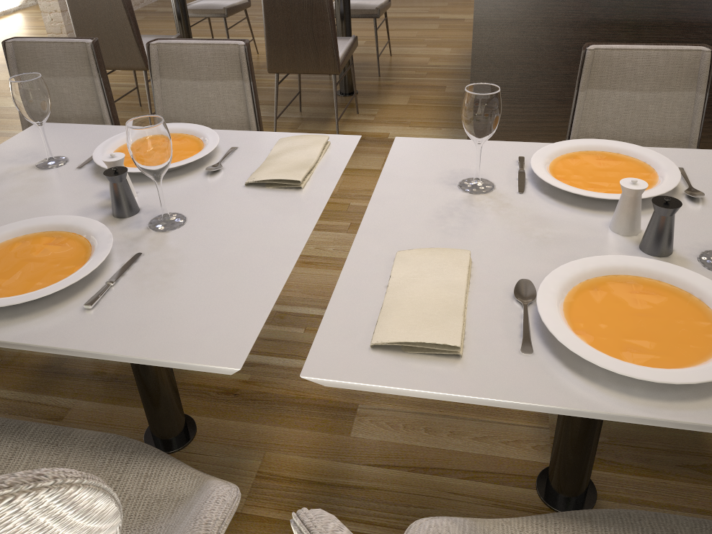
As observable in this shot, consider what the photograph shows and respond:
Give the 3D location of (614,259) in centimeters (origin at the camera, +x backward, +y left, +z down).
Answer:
(-112, -45, -1)

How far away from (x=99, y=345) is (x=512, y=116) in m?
2.50

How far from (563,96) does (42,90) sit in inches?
89.9

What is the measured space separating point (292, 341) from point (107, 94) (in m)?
1.10

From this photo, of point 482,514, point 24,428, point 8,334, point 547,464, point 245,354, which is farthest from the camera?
point 547,464

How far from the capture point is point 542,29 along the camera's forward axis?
2825 millimetres

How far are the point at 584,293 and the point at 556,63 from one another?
2140 millimetres

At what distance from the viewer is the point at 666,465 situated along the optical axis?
5.64 ft

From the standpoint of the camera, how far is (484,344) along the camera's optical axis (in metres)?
1.00

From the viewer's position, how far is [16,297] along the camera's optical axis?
3.63 feet

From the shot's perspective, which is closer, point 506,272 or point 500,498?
point 506,272

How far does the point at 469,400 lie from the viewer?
3.05 feet

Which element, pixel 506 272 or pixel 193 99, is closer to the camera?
pixel 506 272

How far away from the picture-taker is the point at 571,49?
284cm

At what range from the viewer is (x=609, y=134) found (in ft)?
6.40

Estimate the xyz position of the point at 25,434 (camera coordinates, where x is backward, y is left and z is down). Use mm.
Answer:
(-1211, 619, 314)

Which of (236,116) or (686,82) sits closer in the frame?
(686,82)

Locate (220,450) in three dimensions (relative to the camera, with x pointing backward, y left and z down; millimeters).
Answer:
(-1822, 380, 516)

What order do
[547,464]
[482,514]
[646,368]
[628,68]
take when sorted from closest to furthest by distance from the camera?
[646,368] → [482,514] → [547,464] → [628,68]

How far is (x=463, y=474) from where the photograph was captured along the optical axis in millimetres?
1721

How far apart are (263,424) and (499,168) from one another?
1.00 meters

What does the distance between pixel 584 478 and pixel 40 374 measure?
169 cm

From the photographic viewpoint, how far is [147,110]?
4232 mm
